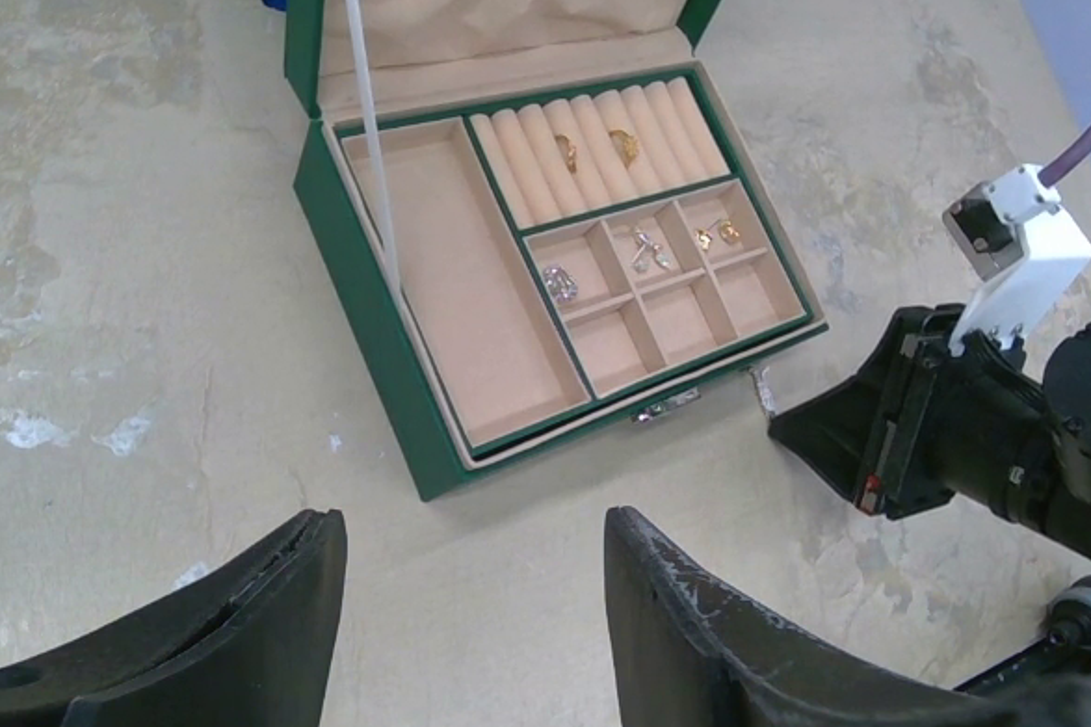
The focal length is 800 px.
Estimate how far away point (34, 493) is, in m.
0.32
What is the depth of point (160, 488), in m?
0.34
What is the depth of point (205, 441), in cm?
34.7
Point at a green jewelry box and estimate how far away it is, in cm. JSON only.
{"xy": [569, 179], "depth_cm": 39.1}
